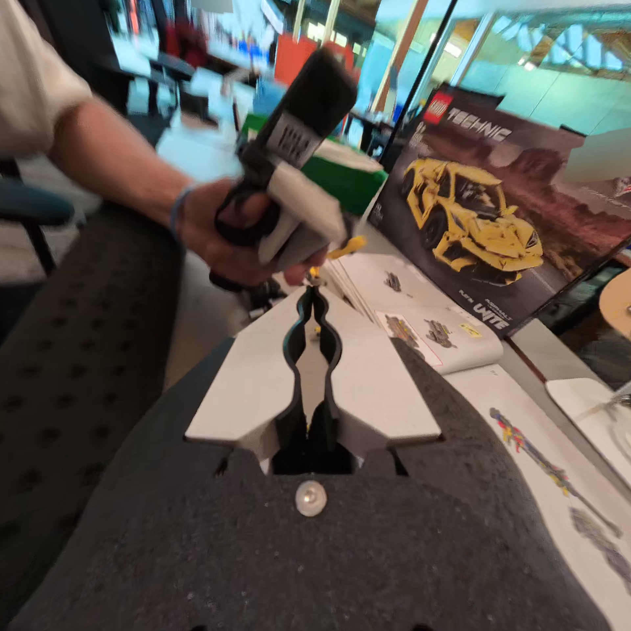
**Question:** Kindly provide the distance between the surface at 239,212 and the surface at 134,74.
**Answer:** 44.4 inches

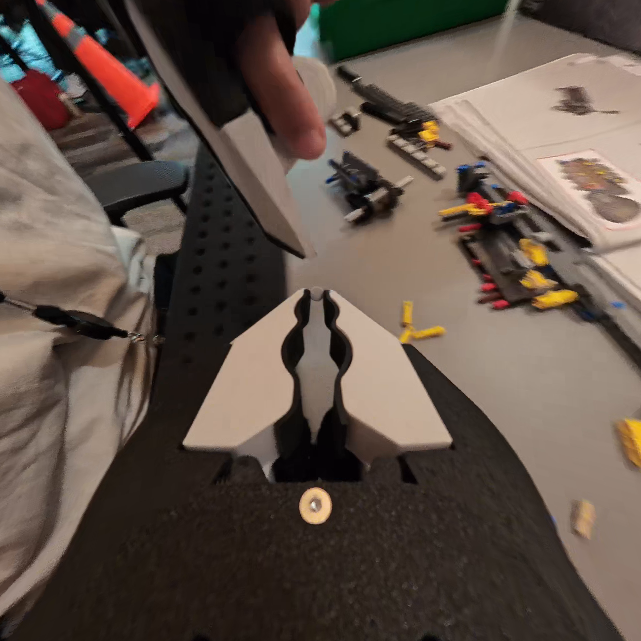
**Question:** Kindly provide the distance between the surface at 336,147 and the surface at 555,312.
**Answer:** 11.1 inches

